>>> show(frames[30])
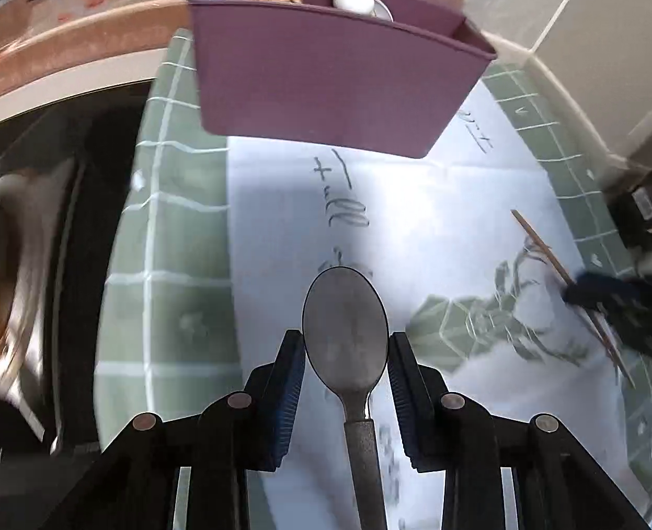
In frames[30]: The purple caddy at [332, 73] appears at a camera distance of 7 in.
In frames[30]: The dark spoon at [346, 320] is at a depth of 5 in.
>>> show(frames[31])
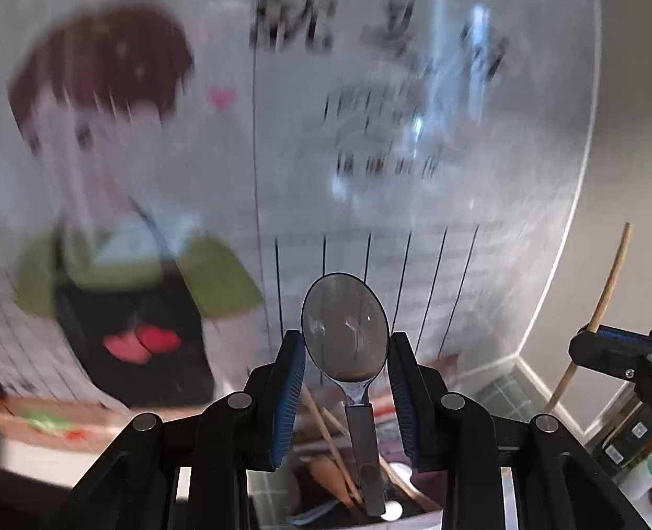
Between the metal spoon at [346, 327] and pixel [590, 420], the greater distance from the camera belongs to pixel [590, 420].
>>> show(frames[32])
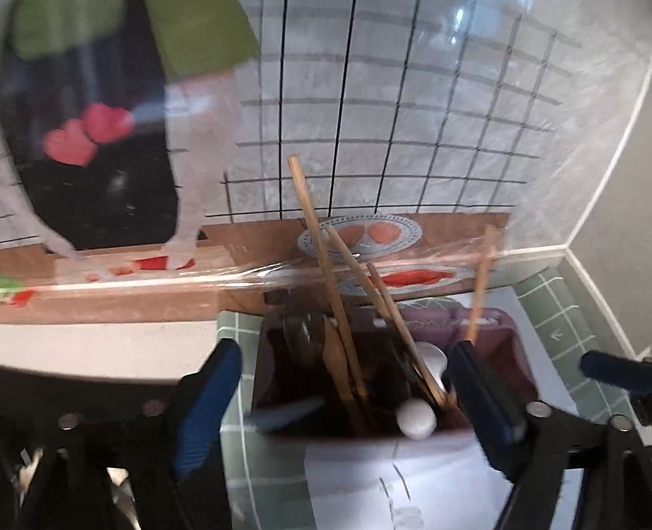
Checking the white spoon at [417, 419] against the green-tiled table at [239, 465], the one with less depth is the white spoon.
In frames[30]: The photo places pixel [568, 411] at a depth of 7 in.
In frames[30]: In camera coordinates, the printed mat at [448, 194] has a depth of 9 in.
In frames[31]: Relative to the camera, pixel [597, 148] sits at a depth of 11 in.
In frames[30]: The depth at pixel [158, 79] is 8 in.
